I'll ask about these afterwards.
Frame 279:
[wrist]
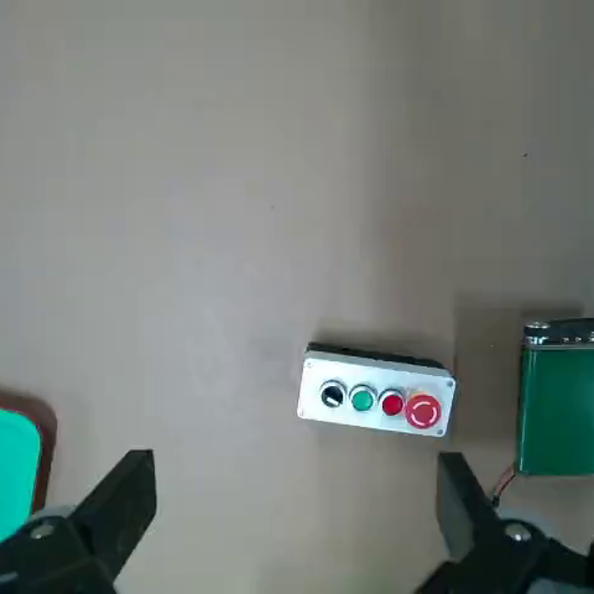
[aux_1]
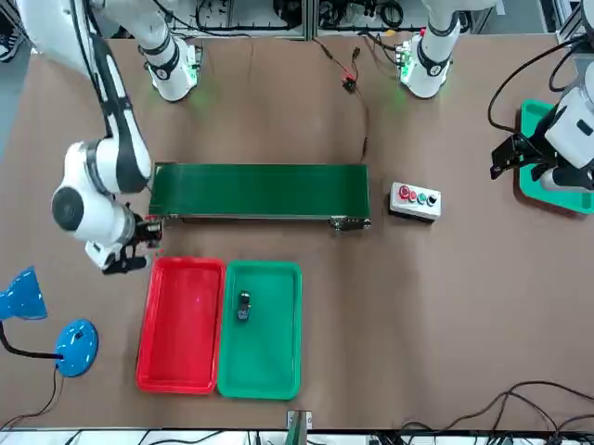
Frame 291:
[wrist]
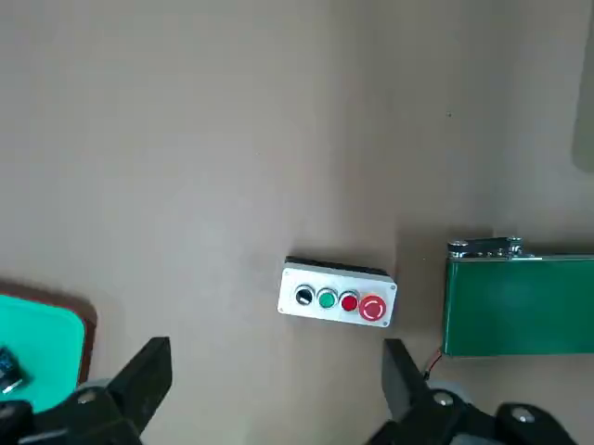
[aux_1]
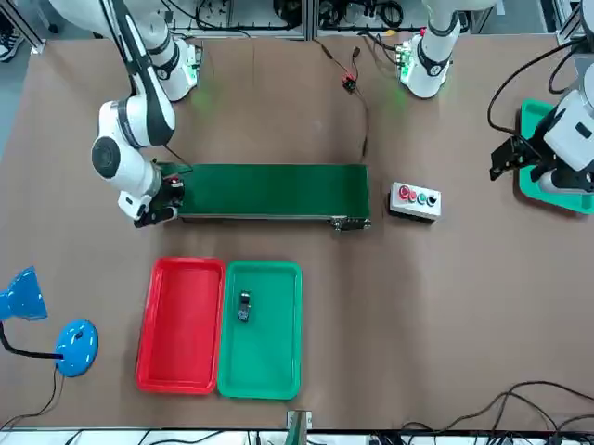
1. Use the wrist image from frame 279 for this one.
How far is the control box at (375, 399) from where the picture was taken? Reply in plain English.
The distance from the camera to the control box at (375, 399) is 52.8 cm.
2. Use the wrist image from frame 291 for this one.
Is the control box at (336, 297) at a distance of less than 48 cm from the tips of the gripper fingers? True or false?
true
